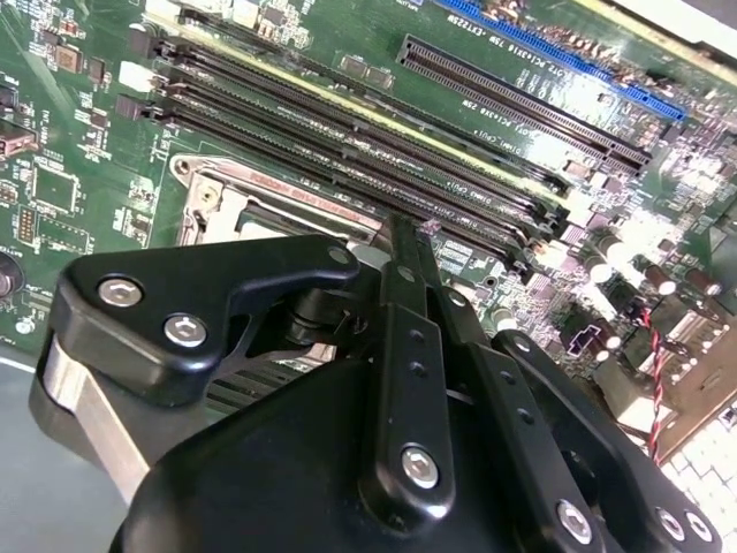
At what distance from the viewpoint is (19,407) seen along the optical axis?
0.193 m

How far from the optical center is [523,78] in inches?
5.82

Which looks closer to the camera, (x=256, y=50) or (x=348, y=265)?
(x=348, y=265)

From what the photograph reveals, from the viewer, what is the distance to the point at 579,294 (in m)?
0.184

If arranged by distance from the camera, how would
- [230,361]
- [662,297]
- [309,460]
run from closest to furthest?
[309,460] → [230,361] → [662,297]

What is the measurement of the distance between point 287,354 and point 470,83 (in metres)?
0.100

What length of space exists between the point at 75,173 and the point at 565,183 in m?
0.182

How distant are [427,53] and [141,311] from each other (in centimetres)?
11.1

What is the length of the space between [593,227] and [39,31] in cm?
20.4

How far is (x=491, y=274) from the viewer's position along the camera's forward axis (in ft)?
0.596

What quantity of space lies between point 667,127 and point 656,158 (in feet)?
0.034

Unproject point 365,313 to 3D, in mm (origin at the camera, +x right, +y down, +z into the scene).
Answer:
(0, 10, 109)

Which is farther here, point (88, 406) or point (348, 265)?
point (348, 265)

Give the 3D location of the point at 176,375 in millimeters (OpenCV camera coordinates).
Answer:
(-28, 15, 67)

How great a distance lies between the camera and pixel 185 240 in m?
0.176

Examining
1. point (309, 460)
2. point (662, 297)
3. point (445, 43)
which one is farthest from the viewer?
point (662, 297)

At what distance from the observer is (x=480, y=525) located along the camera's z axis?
6.6 cm

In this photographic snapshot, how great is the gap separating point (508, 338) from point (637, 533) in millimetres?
49

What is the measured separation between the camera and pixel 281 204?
169mm

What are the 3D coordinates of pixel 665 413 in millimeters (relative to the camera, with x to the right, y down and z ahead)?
(115, 54, 174)

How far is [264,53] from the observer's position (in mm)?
146

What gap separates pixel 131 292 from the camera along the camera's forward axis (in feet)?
0.240

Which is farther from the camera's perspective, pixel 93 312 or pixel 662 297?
pixel 662 297
